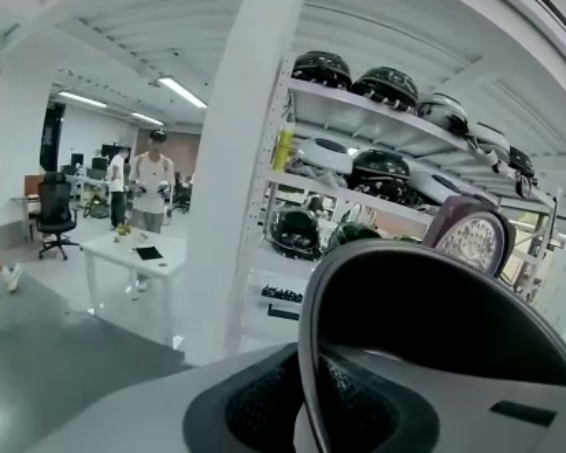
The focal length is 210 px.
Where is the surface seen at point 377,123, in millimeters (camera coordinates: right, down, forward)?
(494, -561, 998)

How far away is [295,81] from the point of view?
0.832m

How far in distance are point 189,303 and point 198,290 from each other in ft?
0.300

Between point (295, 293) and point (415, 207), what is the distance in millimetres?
1008

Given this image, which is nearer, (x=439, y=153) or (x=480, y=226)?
(x=480, y=226)

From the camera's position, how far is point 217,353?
41.16 inches

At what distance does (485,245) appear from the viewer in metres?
0.331

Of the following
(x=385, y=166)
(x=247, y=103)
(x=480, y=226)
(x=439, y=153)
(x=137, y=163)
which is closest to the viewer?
(x=480, y=226)

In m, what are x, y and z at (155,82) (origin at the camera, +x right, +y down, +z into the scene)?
(-1.866, -2.110, 2.509)

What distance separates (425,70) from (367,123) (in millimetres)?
1433

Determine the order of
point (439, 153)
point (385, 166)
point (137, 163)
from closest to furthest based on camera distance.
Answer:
point (385, 166) < point (439, 153) < point (137, 163)

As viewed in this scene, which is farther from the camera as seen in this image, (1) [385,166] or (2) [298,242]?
(2) [298,242]

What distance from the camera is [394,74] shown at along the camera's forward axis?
748 mm

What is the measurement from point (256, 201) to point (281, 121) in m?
0.400

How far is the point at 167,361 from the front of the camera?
3.367 feet

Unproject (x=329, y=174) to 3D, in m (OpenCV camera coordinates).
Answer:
(0.199, -0.228, 0.877)

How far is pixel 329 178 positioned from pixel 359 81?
52.5 centimetres

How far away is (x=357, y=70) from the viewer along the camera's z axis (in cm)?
201.1

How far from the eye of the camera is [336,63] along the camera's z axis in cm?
81.3

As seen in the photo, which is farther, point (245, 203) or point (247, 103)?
point (245, 203)

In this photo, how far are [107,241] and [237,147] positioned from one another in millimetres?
1325

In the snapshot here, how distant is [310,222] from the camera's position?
3.960ft

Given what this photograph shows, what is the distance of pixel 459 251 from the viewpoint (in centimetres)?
33.6
